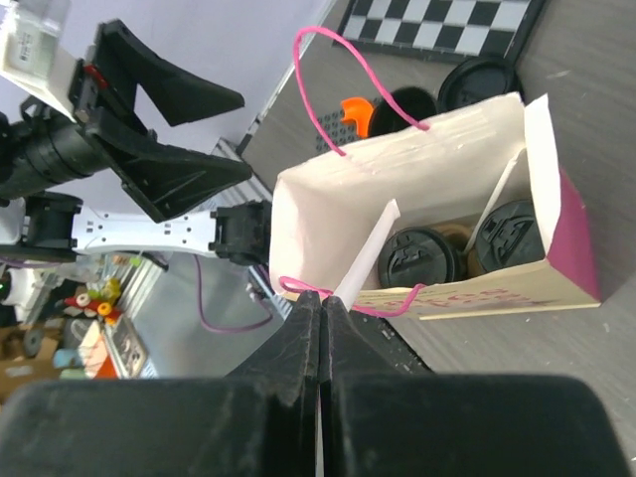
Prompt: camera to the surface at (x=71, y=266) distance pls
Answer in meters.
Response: 1.122 m.

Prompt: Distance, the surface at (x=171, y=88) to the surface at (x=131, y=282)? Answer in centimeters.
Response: 77.6 cm.

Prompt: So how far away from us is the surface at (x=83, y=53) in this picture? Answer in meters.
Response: 0.676 m.

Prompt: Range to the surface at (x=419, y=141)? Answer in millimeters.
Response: 326 mm.

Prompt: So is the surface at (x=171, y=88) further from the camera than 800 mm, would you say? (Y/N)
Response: N.

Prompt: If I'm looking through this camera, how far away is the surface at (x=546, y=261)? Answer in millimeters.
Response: 241 mm.

